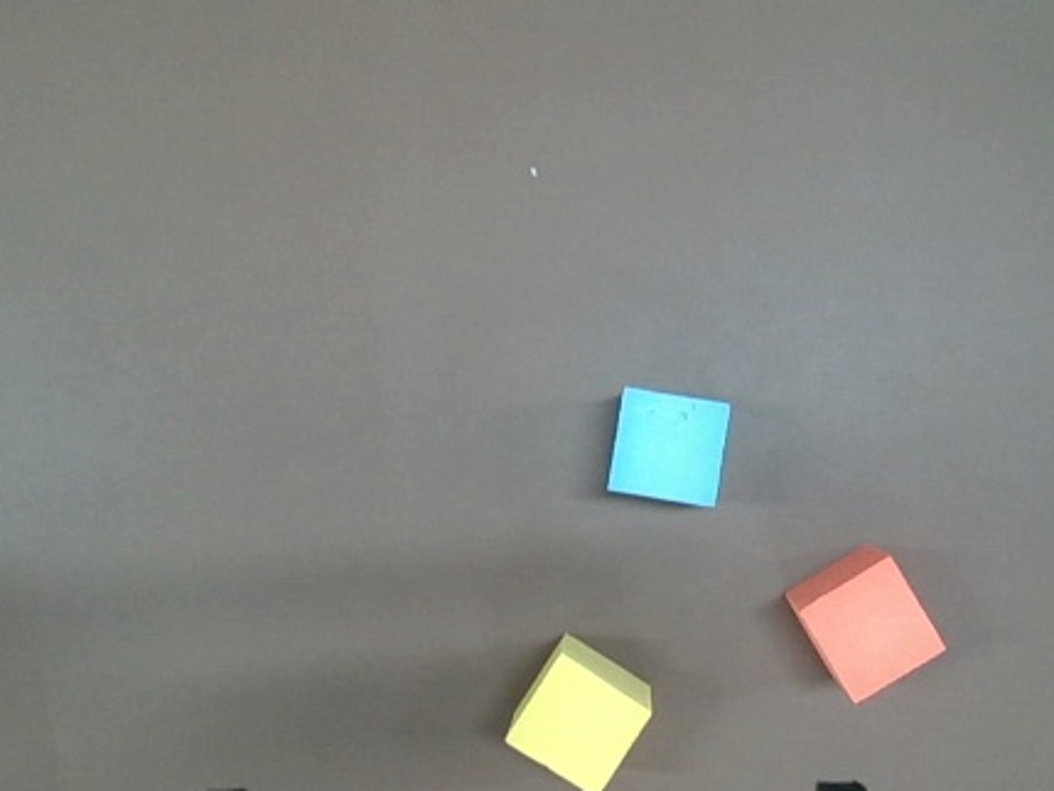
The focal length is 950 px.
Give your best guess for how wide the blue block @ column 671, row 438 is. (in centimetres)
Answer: about 6.2 cm
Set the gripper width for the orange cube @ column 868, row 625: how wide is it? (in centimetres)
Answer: about 6.4 cm
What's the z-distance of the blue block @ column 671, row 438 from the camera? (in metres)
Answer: about 0.533 m
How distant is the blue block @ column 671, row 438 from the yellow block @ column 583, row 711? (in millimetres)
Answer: about 161 mm
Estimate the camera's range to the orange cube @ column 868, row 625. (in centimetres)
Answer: about 53.9 cm
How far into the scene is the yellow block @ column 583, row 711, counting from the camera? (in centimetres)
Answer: about 53.4 cm
